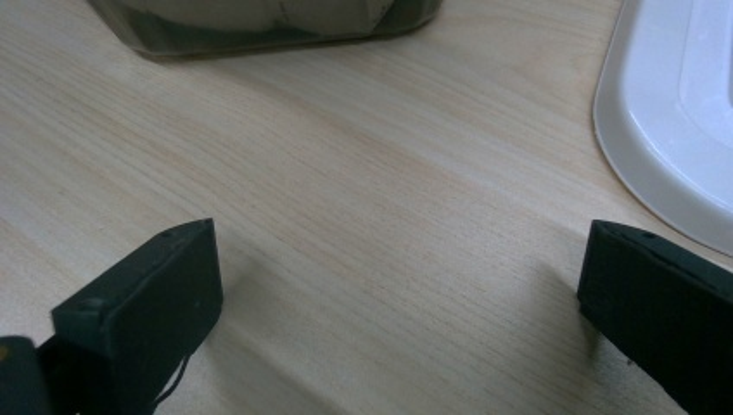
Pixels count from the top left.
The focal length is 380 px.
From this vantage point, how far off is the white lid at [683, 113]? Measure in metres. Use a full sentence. Relative to the camera, the white lid at [683, 113] sits at a depth of 0.111 metres.
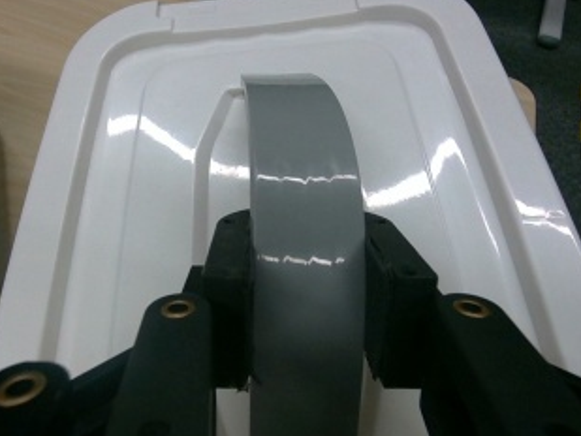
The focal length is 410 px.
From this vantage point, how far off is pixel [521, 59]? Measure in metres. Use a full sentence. Relative to the camera, pixel [521, 59] sits at a depth of 1.418 metres.
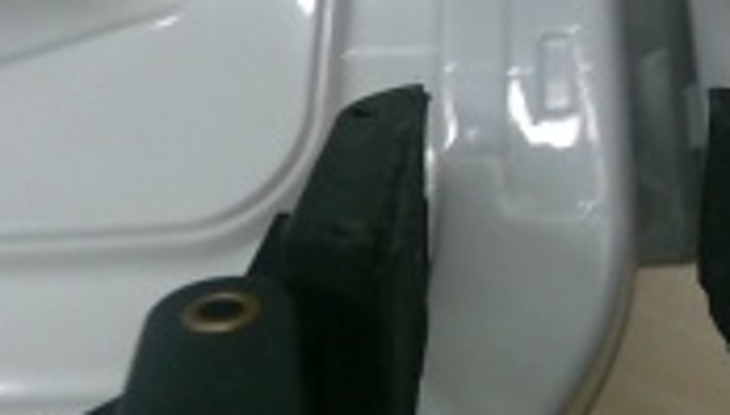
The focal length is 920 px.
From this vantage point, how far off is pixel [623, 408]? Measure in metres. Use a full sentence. Relative to the camera, pixel [623, 408] sits at a depth of 0.226 metres.
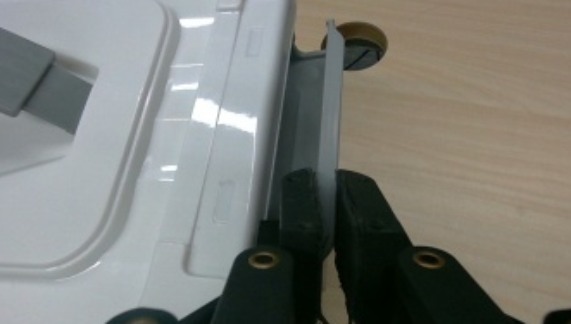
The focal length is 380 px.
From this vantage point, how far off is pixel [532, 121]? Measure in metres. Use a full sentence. Relative to the camera, pixel [532, 121] sits at a depth of 0.234 metres.
